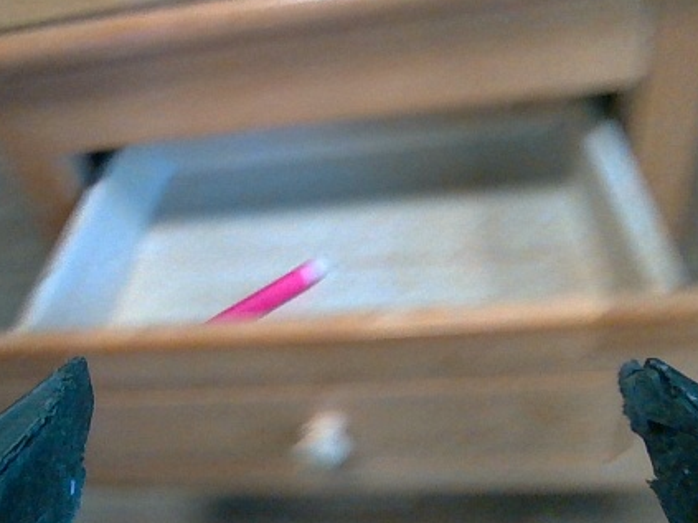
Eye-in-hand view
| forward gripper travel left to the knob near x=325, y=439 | 15.1cm. |
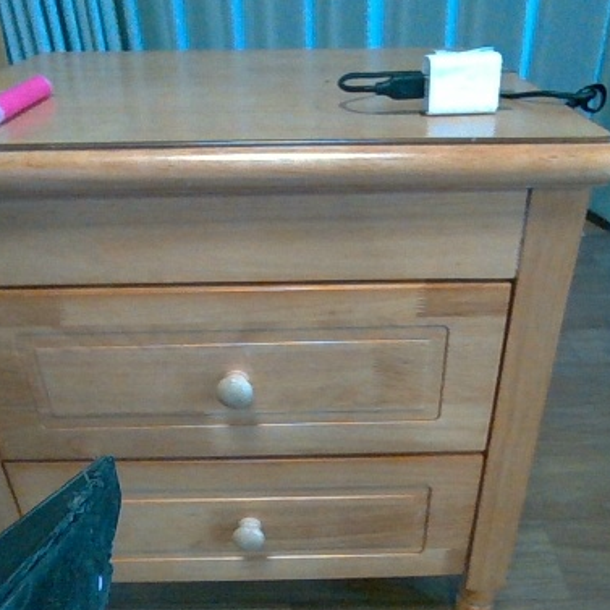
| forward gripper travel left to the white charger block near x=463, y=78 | 35.7cm. |
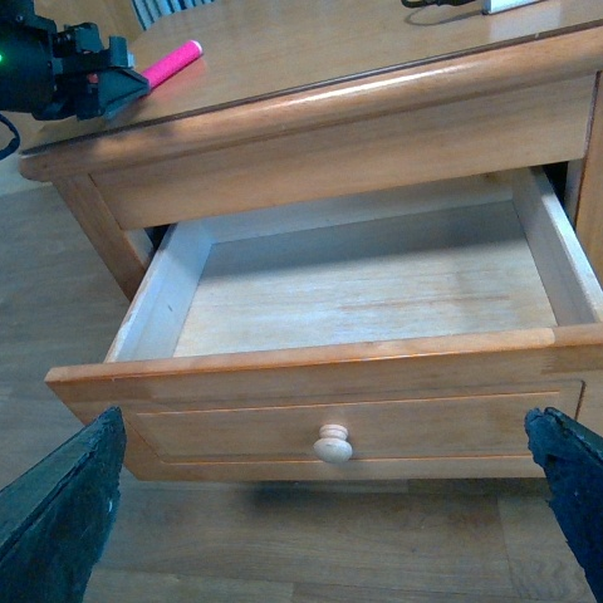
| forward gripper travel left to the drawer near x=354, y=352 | 15.5cm. |
